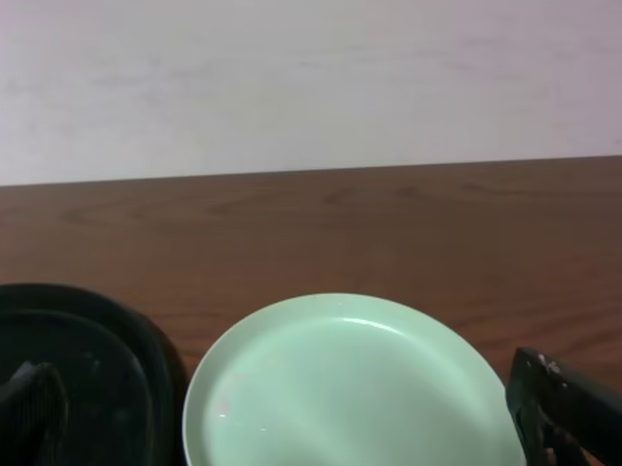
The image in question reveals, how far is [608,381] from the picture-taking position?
11.99 inches

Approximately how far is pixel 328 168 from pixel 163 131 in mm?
232

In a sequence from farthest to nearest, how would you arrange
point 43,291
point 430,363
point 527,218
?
1. point 527,218
2. point 43,291
3. point 430,363

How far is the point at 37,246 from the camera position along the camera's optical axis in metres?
0.482

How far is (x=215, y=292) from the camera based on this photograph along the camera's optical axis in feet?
1.307

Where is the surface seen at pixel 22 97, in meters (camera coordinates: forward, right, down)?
(0.566, -0.388, -0.183)

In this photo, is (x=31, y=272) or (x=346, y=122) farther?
(x=346, y=122)

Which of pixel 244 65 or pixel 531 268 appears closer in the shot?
pixel 531 268

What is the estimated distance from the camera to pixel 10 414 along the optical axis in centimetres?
7.3

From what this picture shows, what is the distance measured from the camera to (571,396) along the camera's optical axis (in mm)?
79

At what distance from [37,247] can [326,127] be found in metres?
0.382

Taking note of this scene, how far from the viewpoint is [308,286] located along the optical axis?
1.320 feet

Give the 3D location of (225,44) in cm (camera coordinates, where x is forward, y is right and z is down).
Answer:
(53.9, -10.5, -23.1)

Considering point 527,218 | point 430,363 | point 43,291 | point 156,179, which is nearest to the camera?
point 430,363

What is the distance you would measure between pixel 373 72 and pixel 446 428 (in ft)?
1.407

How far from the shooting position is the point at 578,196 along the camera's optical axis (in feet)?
1.732

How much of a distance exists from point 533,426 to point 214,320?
0.999ft

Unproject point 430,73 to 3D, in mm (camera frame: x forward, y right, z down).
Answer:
(564, 147, -197)

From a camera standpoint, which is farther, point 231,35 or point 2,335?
point 231,35

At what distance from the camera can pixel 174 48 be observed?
1.768 feet

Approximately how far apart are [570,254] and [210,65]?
1.466 feet

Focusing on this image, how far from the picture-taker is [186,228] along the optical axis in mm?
505

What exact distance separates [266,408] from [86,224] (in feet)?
1.201
